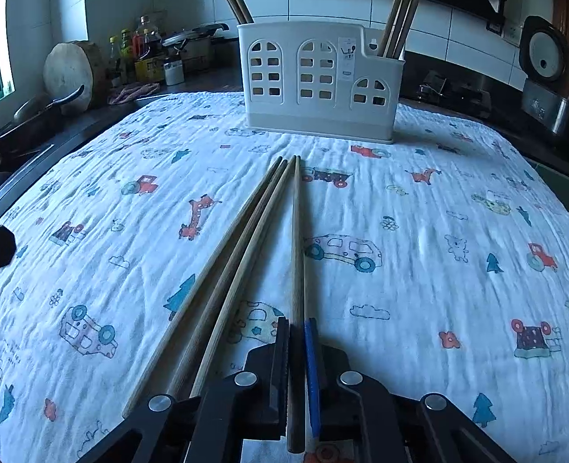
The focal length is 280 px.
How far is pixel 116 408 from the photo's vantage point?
0.095m

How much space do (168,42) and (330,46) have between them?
917 mm

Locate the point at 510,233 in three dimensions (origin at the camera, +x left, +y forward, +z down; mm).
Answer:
(-202, 185, -4)

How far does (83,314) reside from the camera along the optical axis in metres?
0.135

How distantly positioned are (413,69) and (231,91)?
80.2cm

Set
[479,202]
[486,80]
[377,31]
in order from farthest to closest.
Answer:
[486,80]
[377,31]
[479,202]

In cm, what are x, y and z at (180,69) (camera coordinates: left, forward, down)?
(35.4, 77.1, -55.7)

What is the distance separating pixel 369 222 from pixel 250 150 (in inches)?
6.13

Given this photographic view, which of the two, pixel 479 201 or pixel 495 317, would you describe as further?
pixel 479 201

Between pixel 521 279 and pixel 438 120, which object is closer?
pixel 521 279

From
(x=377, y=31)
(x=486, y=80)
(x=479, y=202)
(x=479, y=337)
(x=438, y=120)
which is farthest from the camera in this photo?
(x=486, y=80)

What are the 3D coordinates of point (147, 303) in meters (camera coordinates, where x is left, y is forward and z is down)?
(0.081, 0.144, 0.040)

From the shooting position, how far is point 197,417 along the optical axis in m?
0.063

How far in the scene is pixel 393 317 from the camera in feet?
0.436

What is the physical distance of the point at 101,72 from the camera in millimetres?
635

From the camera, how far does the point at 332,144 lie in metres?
0.299

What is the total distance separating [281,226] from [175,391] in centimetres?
12.4

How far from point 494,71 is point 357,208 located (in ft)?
4.031

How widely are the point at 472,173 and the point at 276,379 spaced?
0.315 meters

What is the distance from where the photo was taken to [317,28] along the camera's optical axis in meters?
0.235

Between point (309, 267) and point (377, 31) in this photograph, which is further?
point (377, 31)

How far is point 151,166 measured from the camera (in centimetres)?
27.5

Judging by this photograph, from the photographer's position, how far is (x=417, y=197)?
217mm
